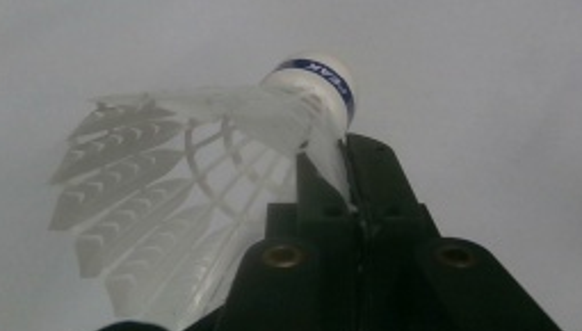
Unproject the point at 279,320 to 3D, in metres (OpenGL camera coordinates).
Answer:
(-0.001, -0.019, -0.062)

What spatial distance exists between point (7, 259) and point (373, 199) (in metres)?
0.14

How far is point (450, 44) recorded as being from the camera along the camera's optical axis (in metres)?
0.29

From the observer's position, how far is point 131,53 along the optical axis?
225 millimetres

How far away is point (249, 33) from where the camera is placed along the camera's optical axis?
0.824ft

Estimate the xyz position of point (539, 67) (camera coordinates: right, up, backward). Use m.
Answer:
(0.152, 0.060, -0.299)

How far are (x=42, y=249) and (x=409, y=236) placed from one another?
14.6 cm

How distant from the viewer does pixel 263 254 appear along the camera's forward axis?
7.5 cm

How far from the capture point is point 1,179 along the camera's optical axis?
184 millimetres

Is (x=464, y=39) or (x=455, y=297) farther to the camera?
(x=464, y=39)

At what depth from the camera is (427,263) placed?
7.0 centimetres

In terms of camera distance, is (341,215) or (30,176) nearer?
(341,215)

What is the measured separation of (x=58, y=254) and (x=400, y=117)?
16.7cm

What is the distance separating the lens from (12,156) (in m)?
0.19

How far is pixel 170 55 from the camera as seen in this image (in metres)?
0.23

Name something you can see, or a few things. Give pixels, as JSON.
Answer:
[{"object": "shuttlecock", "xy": [265, 135]}]

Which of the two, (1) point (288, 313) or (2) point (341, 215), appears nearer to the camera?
(1) point (288, 313)

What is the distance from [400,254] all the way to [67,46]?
0.19 m
